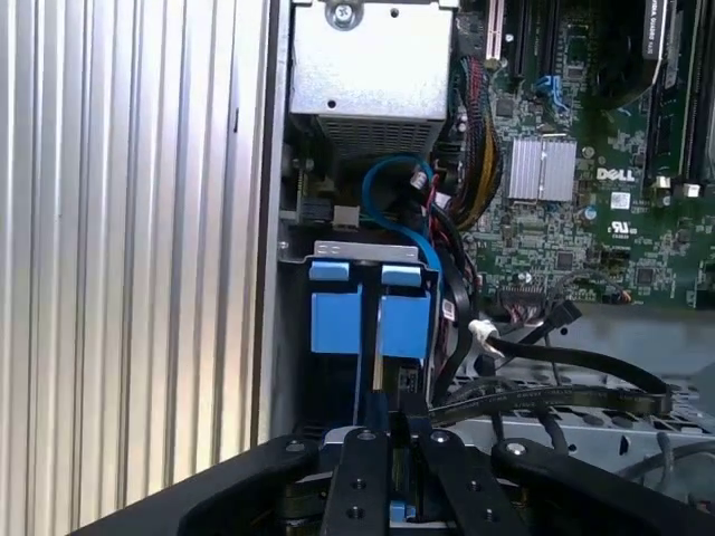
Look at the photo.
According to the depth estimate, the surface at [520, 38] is 29.7 cm from the camera.
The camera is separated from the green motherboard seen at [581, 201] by 30.9 cm.
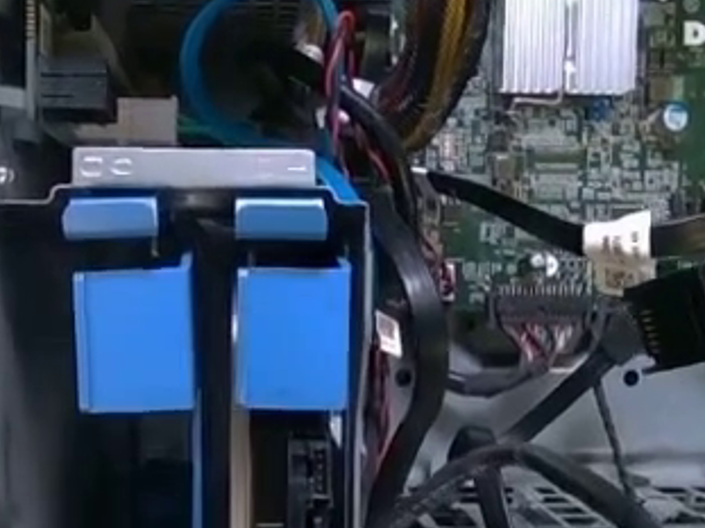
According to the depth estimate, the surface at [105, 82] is 17.7 cm from the camera.
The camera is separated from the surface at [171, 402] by 16.1 cm.
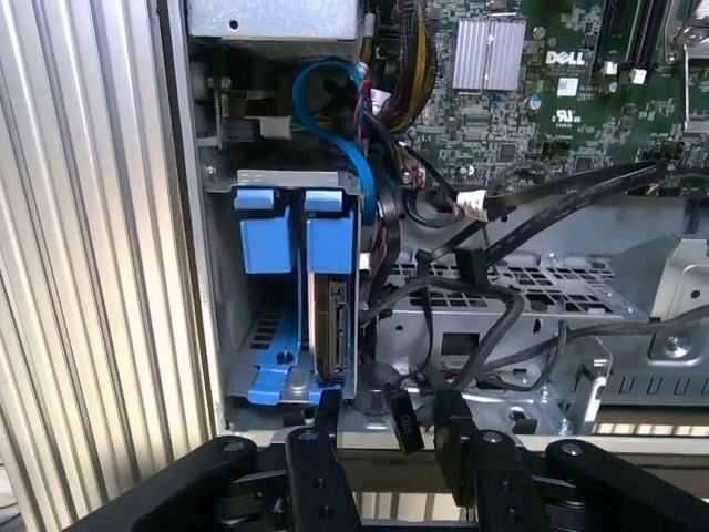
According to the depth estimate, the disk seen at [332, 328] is 22.4 cm from the camera.
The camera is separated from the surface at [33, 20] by 30.6 cm.
